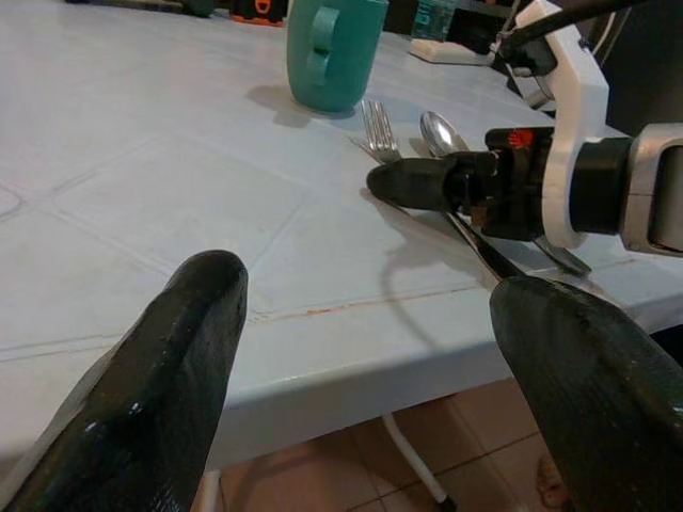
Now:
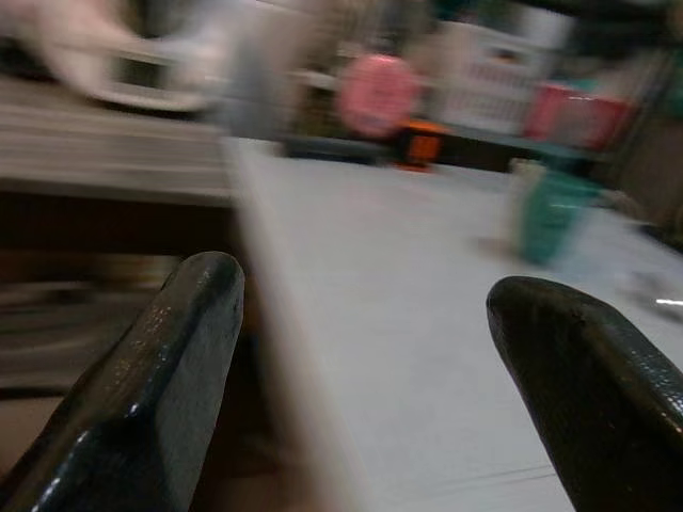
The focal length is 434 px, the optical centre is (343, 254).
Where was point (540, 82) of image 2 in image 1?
out of view
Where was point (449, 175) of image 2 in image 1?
hidden
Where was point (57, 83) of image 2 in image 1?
out of view
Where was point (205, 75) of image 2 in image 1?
out of view
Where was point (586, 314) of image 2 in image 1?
on the gripper
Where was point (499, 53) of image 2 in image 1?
out of view
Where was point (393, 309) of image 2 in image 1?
[40, 150]
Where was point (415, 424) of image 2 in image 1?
out of view
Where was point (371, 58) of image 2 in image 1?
out of view
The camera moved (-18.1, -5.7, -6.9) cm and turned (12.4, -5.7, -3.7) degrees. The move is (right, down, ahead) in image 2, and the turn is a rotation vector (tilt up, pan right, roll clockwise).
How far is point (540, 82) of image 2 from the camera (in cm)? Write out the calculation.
Same point in image 1: out of view, so can't triangulate
Estimated depth ≈ 91.3 cm
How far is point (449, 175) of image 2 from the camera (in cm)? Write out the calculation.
Same point in image 1: hidden, so can't triangulate
Estimated depth ≈ 84.1 cm
